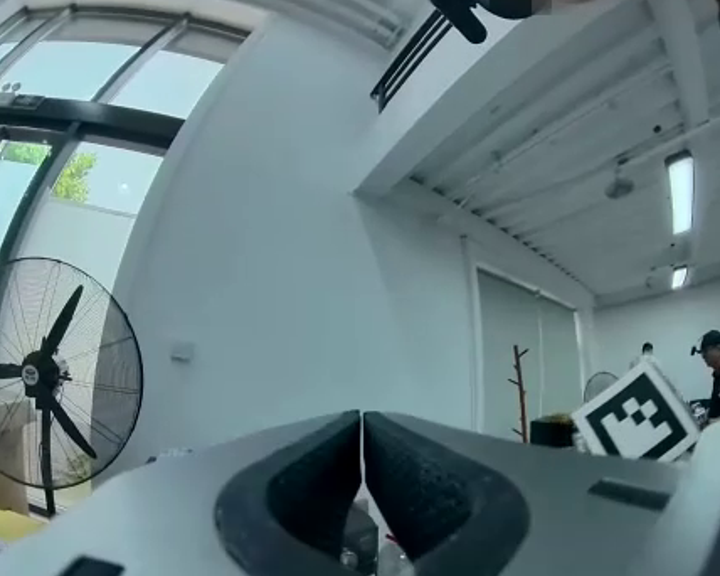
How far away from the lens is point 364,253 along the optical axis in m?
1.761

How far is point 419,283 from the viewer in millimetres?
1953

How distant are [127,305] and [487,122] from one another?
2.371 m

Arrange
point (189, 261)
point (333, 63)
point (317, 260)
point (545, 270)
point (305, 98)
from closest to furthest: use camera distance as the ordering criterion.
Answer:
point (189, 261)
point (317, 260)
point (305, 98)
point (333, 63)
point (545, 270)

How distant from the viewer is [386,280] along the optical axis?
70.86 inches

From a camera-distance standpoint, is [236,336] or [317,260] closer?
[236,336]

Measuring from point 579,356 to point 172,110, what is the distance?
6.417 m

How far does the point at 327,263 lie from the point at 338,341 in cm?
49.3

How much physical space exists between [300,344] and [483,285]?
77.76 inches

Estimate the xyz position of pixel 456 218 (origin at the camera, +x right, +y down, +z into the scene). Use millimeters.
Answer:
(941, -678, 2326)

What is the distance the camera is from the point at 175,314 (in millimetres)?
1122

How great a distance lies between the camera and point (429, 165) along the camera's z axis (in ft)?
6.167

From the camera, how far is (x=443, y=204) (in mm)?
2263

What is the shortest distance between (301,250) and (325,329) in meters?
0.508

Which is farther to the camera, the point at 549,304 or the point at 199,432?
the point at 549,304

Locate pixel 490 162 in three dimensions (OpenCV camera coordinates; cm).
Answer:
(102.5, -98.2, 173.9)

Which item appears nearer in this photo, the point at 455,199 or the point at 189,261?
the point at 189,261

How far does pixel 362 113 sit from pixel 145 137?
187.7 centimetres

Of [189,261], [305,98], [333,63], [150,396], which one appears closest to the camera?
[150,396]

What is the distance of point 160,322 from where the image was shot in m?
1.077

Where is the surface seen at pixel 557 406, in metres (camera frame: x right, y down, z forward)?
(2.851, 1.739, 2.949)

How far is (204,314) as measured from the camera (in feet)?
3.914

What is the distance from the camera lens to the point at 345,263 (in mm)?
1667
